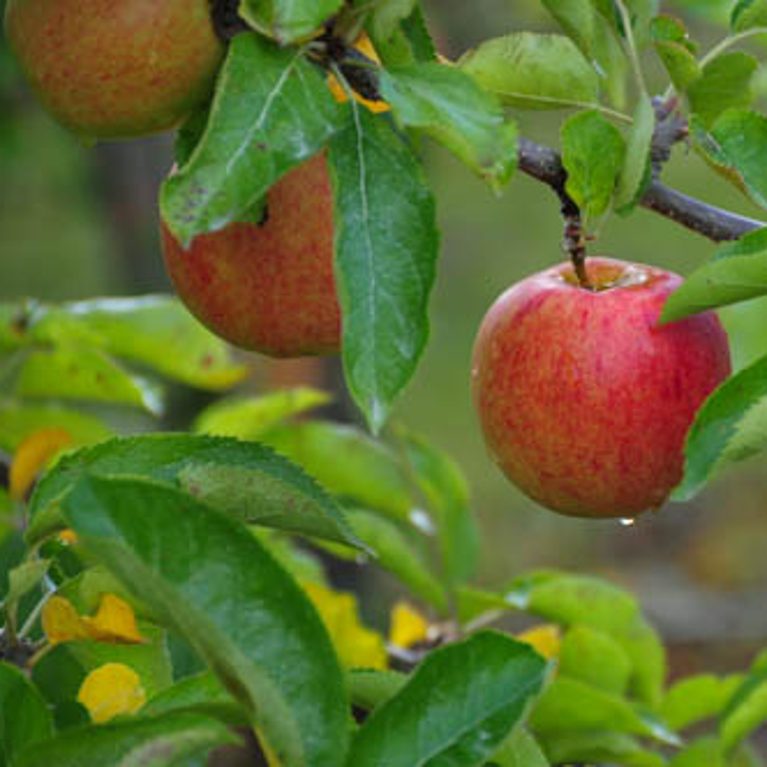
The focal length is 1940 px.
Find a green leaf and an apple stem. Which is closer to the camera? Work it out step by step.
Green leaf: at (204, 477), depth ≈ 50.0 cm
Apple stem: at (574, 236), depth ≈ 58.9 cm
Compare the depths: 50.0 < 58.9
Answer: green leaf
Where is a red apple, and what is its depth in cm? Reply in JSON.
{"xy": [592, 386], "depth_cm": 58.5}
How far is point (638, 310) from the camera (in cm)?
59.2
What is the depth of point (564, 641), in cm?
69.3
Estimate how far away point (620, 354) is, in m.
0.587
